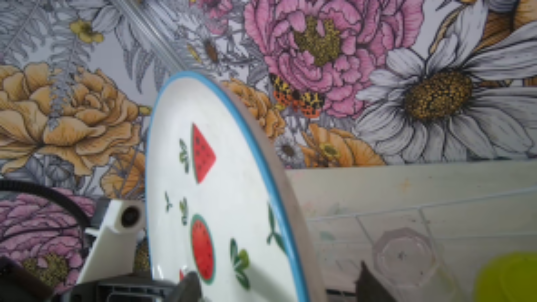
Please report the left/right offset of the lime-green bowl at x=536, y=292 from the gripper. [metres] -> right: 0.225
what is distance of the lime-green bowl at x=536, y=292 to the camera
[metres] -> 0.193
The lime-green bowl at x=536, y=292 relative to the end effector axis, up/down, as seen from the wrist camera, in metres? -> down: 0.098
